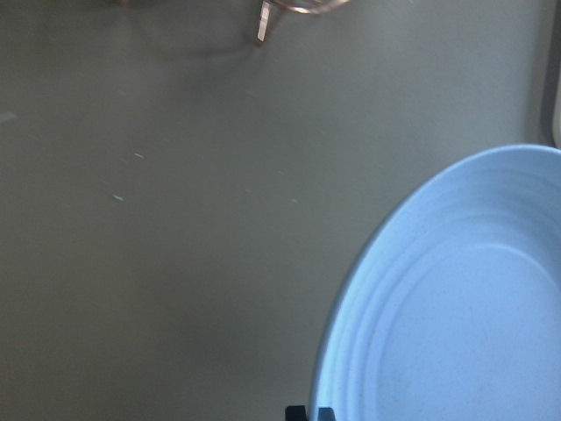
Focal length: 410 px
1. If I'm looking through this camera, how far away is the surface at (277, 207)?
275 millimetres.
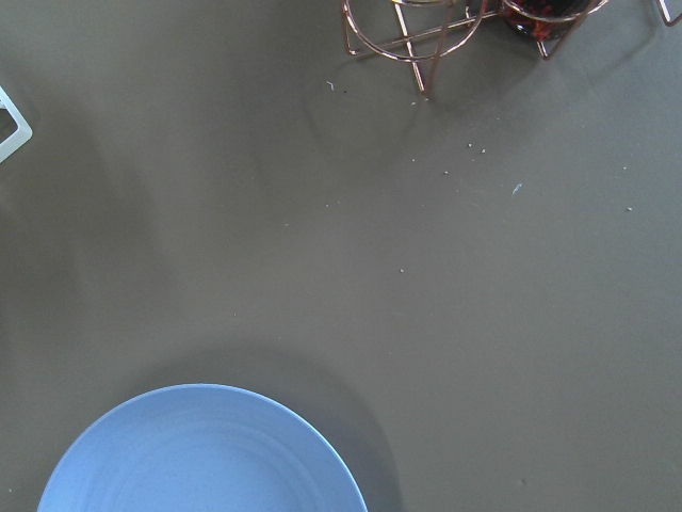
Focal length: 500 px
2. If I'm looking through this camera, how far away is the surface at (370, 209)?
349 millimetres.
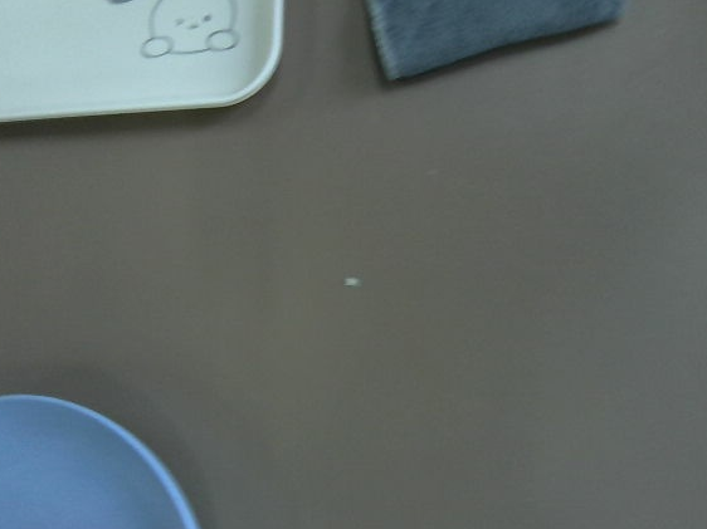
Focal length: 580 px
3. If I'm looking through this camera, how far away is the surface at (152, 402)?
332 millimetres.
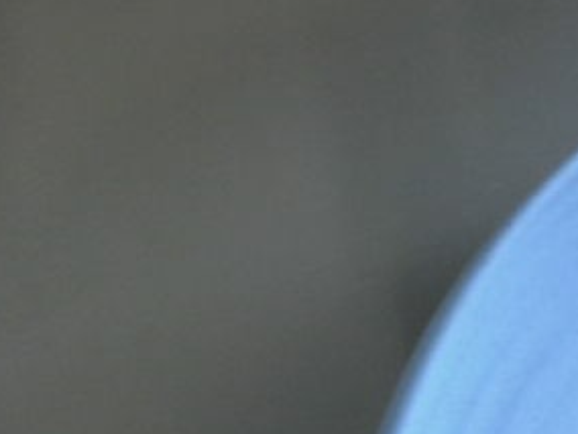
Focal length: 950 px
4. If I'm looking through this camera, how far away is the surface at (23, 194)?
210 millimetres.
